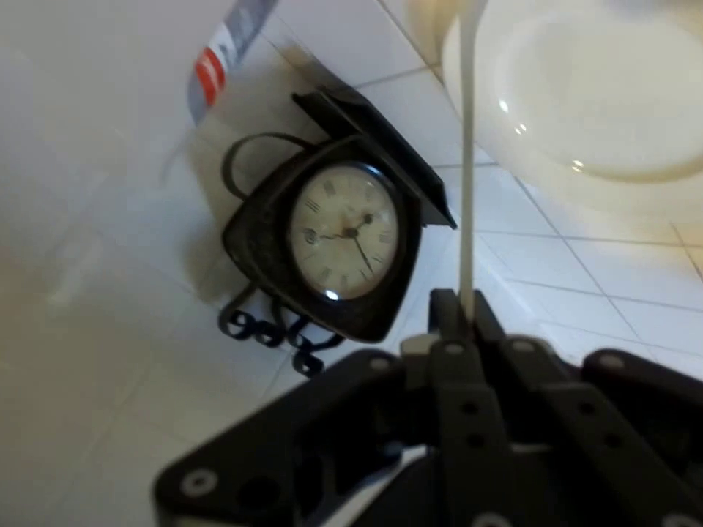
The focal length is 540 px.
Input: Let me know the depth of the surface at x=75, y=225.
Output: Looks like 405 mm.
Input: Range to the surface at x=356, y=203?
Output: Around 507 mm.
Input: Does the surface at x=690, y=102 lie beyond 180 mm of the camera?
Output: yep
